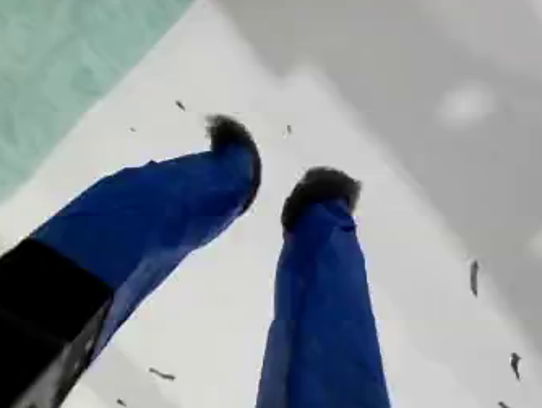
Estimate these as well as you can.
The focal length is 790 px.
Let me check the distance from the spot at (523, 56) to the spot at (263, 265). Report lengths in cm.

9.9

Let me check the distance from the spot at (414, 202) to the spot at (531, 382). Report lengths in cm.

6.2

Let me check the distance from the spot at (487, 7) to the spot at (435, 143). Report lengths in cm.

3.4

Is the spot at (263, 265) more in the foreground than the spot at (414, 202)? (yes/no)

No.

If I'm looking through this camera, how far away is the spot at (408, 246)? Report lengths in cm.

20.7

